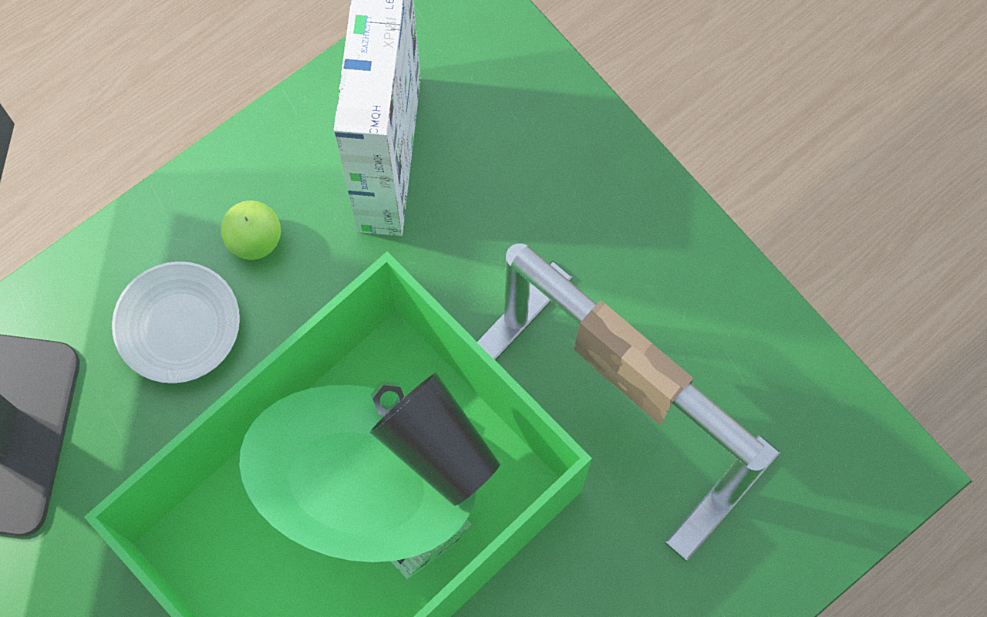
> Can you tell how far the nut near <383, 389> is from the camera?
1.60 m
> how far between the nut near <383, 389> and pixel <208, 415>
0.19 m
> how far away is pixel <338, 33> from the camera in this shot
2.87 m
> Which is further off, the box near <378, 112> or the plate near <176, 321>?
The plate
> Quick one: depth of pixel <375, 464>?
1.58 m
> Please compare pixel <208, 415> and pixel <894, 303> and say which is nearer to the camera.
Pixel <208, 415>
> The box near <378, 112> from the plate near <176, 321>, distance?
0.39 m
